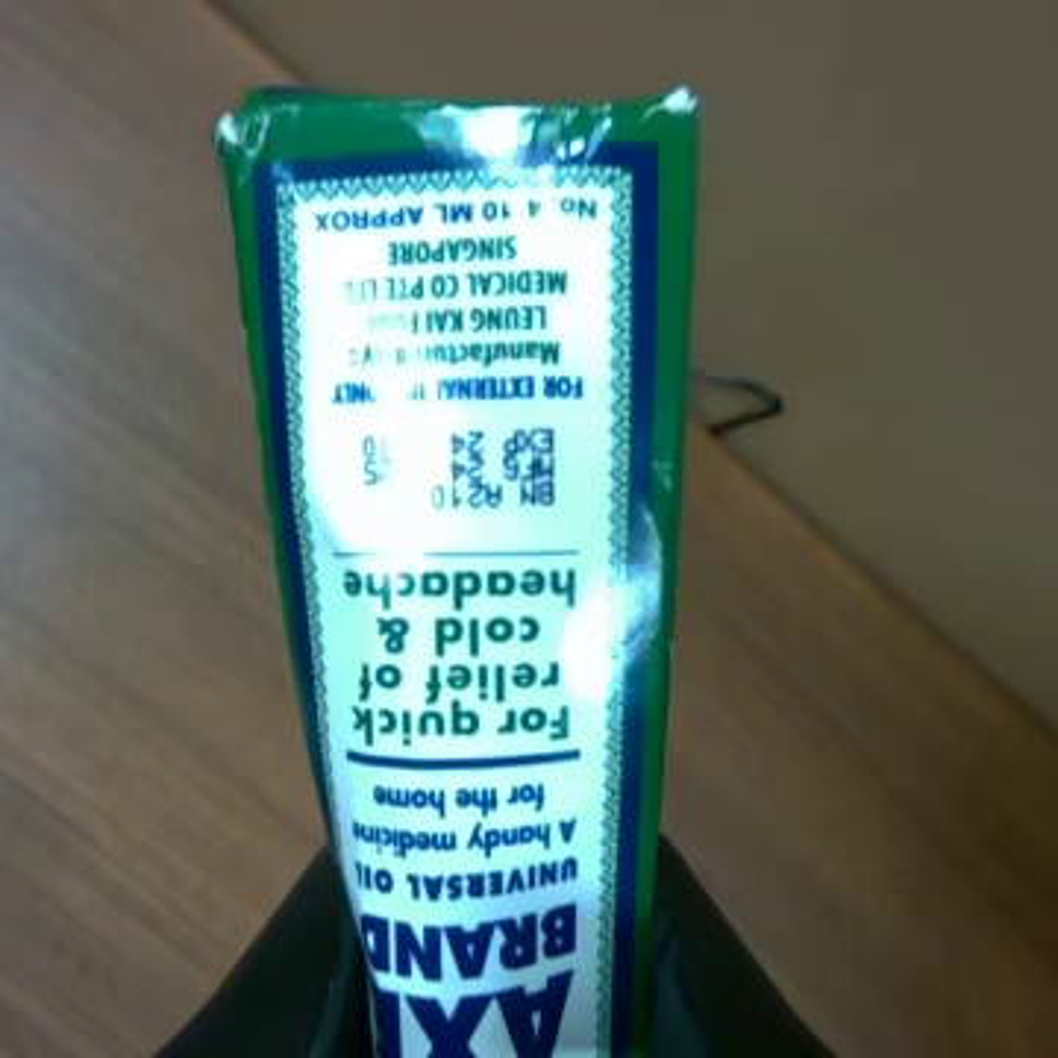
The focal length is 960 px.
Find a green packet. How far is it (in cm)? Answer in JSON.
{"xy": [462, 230], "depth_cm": 5.9}
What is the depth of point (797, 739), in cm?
54.6
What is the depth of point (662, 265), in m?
0.060
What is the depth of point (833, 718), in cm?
55.9
